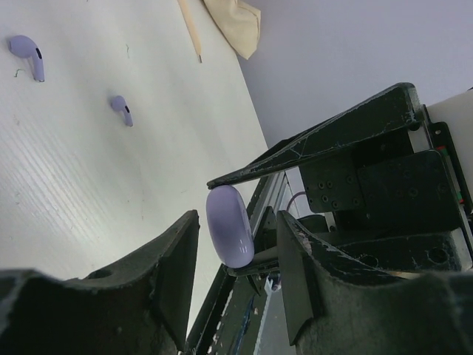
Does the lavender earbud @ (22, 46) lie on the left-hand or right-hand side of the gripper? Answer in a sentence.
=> Relative to the end effector, the lavender earbud @ (22, 46) falls on the left.
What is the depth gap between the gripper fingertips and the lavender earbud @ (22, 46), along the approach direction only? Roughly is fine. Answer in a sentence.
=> Looking down the gripper's axis, the fingertips are behind the lavender earbud @ (22, 46) by 13 cm.
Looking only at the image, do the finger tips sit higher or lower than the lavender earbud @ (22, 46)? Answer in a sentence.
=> The finger tips are lower in the image.
